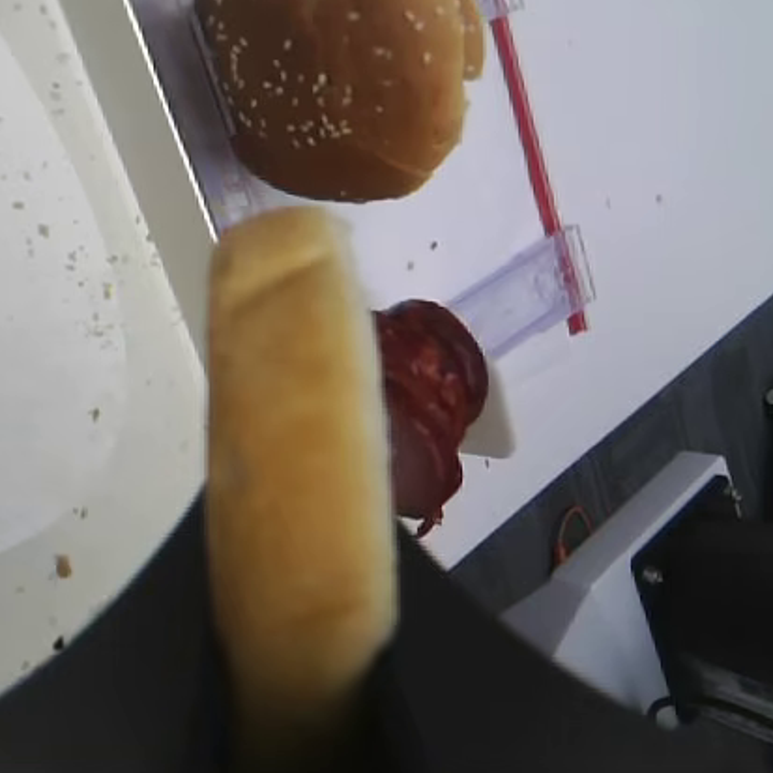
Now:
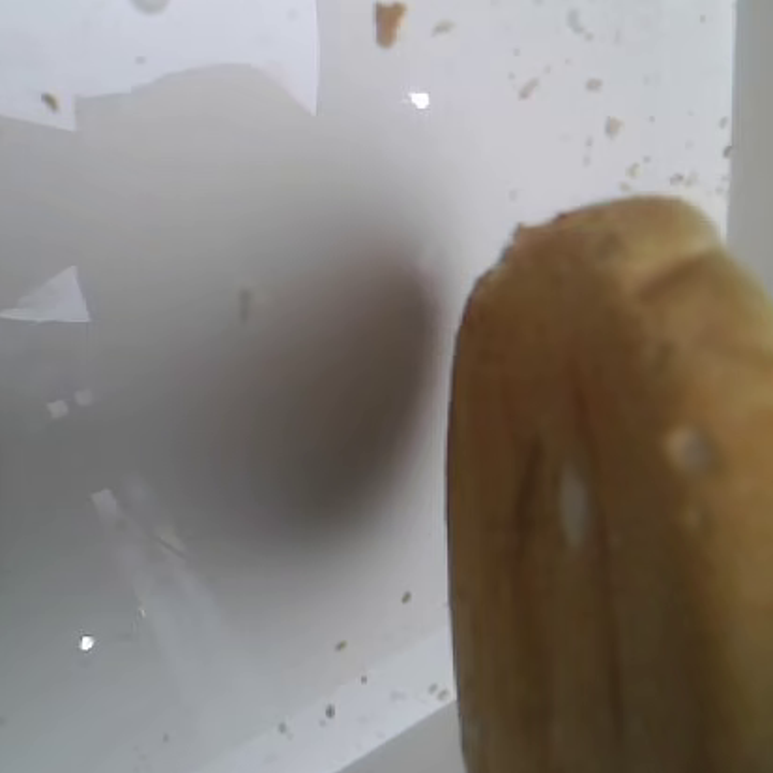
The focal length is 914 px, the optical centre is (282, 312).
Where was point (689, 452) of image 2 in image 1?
moved
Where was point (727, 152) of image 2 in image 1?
[148, 238]
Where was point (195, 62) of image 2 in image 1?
out of view
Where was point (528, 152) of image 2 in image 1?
out of view
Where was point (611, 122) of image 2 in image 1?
[42, 227]
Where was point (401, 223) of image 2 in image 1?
out of view
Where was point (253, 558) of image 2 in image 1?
out of view
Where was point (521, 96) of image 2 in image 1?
out of view
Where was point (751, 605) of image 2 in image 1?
on the gripper
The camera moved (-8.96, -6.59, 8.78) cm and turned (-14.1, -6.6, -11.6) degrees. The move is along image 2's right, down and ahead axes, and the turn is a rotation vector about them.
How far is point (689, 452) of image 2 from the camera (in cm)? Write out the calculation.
In image 1: it moved, so can't triangulate
Depth ≈ 8.2 cm
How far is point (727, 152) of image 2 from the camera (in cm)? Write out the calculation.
In image 1: (148, 238)
Lens distortion: small
With the camera's turn undone = (148, 238) rotated by (14.1, 6.6, 11.6) degrees = (292, -11)
Parallax in x = 292 − 727 = -435 px
Pixels from centre = 292 − 282 = 10 px
Depth = (focal length × move right − pixels from centre × move ahead) ÷ parallax = (914 × (-8.96) − 10 × 8.78) ÷ (-435) = (-8189.44 − 87.8) ÷ (-435) = -8277.24 ÷ (-435) = 19.0 cm
